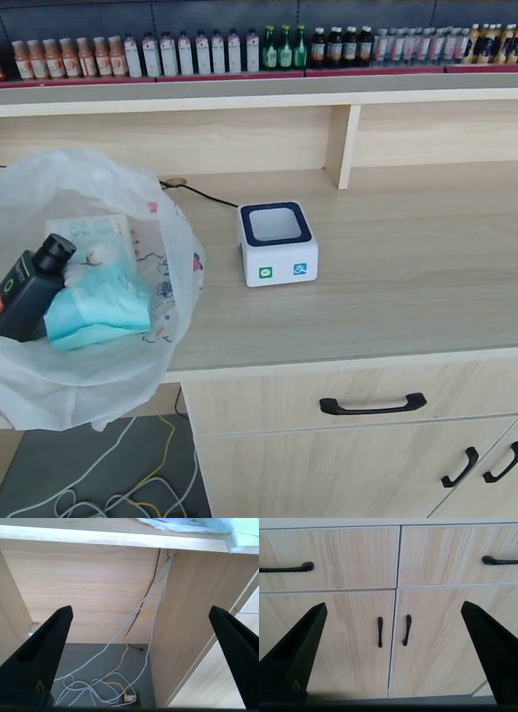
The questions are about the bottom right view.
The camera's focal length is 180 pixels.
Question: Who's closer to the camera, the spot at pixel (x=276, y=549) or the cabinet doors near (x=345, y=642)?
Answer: the spot at pixel (x=276, y=549)

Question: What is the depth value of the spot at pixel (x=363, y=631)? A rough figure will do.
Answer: I'd say 47 centimeters.

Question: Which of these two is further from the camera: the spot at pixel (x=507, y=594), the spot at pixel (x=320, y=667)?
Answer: Farther: the spot at pixel (x=320, y=667)

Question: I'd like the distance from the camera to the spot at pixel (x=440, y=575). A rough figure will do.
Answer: Close to 36 centimeters.

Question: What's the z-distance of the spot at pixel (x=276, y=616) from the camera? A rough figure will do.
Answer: It's about 41 centimeters away.

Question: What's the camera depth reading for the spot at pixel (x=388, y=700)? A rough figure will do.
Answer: Looks like 92 centimeters.

